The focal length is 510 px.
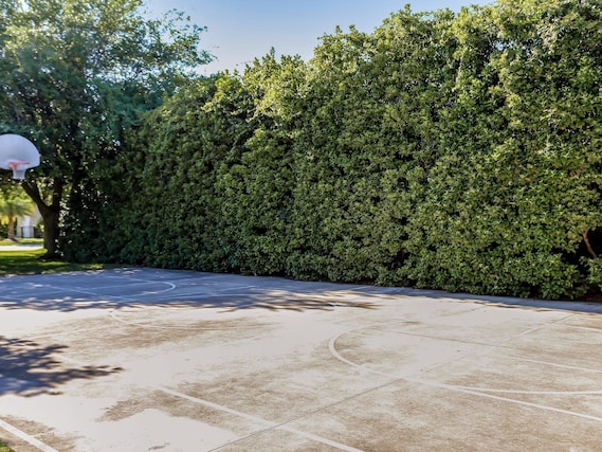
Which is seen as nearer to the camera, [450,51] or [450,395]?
[450,395]

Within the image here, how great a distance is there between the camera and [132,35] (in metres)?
16.7

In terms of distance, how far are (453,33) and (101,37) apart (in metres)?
11.3

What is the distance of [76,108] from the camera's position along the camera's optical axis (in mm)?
15286

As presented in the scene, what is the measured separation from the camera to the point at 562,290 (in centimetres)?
828

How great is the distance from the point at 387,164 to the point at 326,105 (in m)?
1.94

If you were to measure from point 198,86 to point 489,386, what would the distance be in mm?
11617

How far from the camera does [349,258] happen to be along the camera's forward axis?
10.7 meters

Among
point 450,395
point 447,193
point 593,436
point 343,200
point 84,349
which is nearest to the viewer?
point 593,436

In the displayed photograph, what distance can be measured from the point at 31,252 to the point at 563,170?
21.3 metres

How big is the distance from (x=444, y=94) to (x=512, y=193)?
7.14 ft

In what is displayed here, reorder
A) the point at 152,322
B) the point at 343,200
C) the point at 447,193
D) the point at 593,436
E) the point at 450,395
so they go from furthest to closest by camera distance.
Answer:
the point at 343,200
the point at 447,193
the point at 152,322
the point at 450,395
the point at 593,436

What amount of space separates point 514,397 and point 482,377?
1.58 ft

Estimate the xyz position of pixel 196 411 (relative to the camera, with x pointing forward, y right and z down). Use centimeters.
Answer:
(352, -72, 128)

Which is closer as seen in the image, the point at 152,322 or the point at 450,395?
the point at 450,395

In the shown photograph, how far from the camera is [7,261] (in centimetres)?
1693

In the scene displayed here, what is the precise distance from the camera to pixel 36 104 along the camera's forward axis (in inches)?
597

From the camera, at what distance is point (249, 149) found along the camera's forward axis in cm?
1258

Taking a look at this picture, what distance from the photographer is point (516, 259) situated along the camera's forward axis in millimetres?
8611

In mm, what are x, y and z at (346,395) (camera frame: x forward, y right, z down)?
(3842, 339, 1264)

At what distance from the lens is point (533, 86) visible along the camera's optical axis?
27.5ft

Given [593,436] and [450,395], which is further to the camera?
[450,395]

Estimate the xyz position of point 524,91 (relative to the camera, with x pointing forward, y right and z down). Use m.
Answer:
(8.42, 3.62, -2.18)
